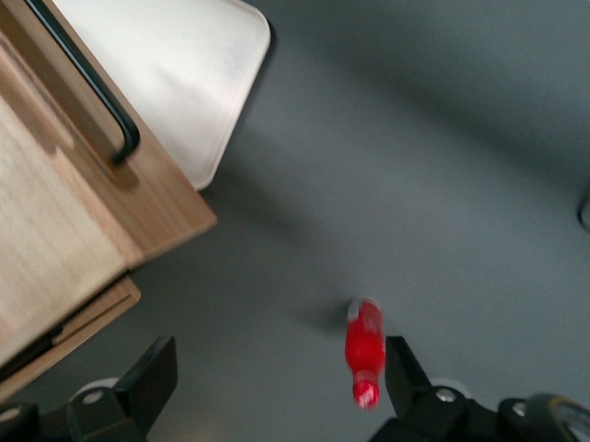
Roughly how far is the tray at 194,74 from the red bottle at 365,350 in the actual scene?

0.443 m

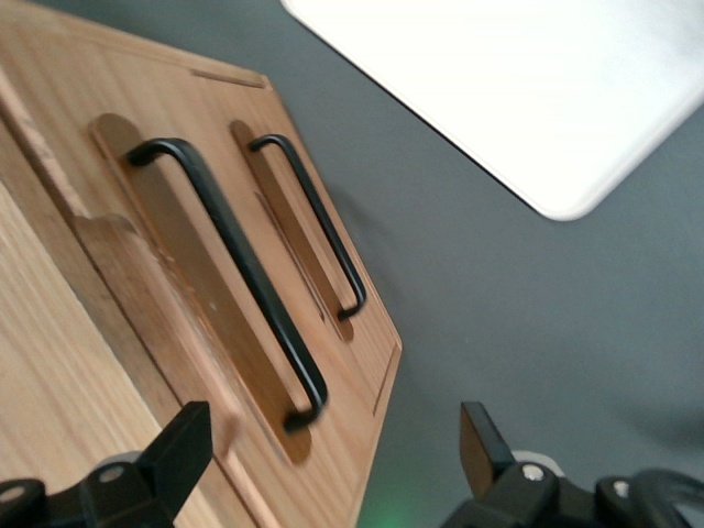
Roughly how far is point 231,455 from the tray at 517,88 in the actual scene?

0.391 m

